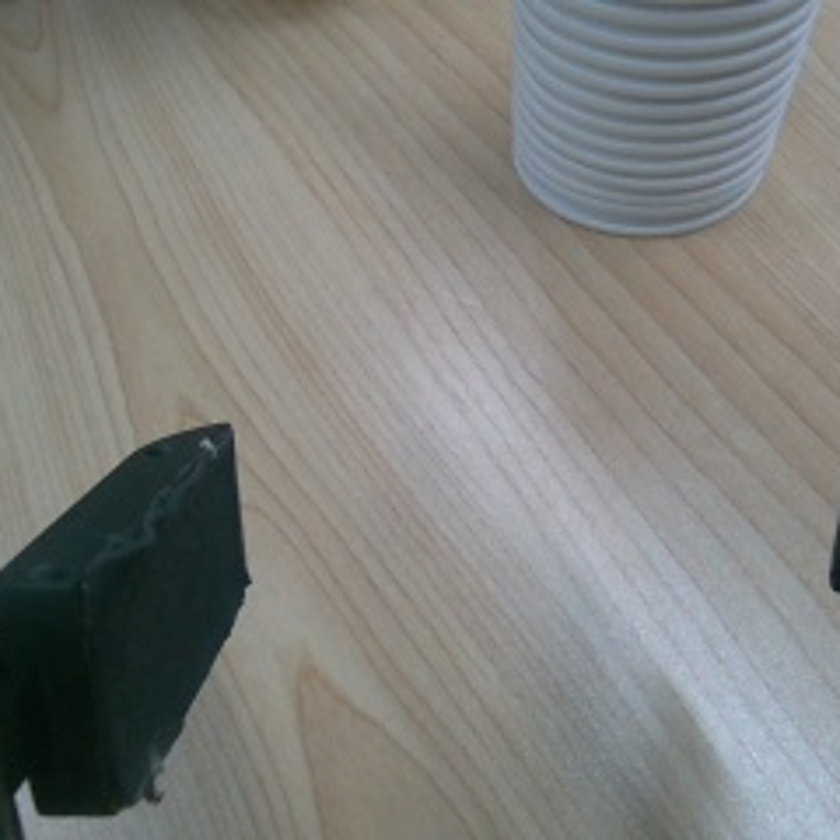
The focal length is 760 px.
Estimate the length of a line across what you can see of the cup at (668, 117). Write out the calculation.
Real span ≈ 6.6 cm
Opposite edges: (516, 117), (782, 117)
Span in the image = 782 − 516 = 266 px
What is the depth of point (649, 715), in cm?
14.1
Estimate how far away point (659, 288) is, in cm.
19.5
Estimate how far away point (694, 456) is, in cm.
16.9
